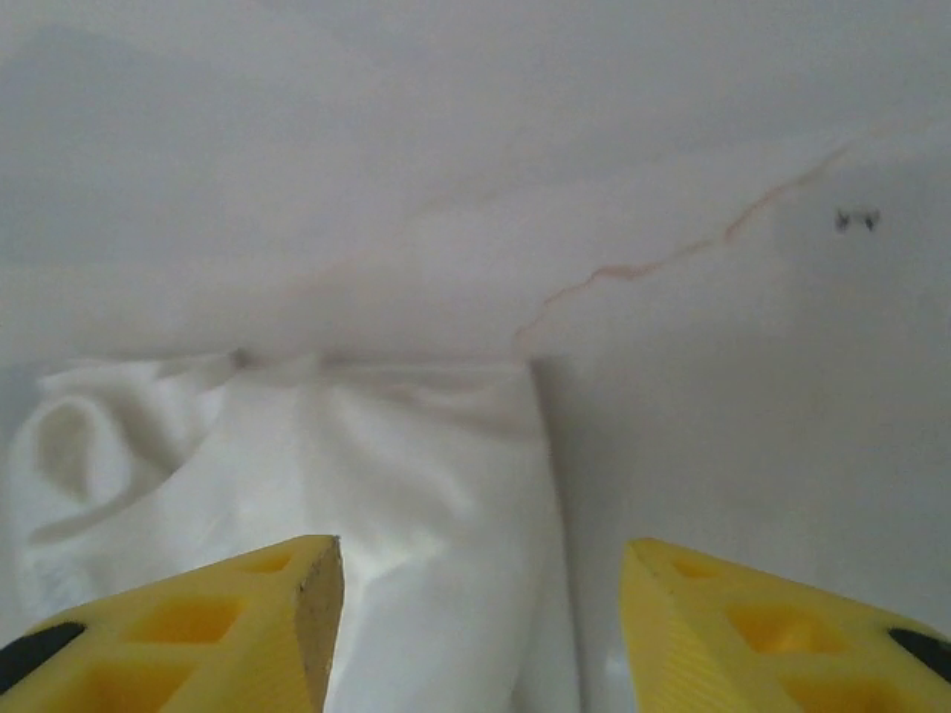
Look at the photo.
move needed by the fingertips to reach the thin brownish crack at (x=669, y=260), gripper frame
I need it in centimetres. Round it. right 4, up 4 and forward 4
